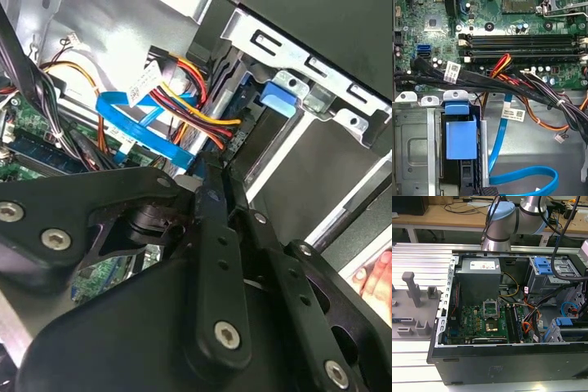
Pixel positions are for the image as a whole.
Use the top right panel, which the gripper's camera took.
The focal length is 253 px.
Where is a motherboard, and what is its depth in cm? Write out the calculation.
Position in the image: (513, 4)
Edge pixels: (394, 18), (586, 18)
Size in pixels = 586 - 394 = 192 px
Real size ≈ 24.3 cm
Depth = focal length · real size / size in pixels = 253 · 24.3 / 192 = 32.0 cm
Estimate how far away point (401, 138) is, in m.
0.324
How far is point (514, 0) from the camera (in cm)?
31.8
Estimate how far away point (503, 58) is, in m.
0.258
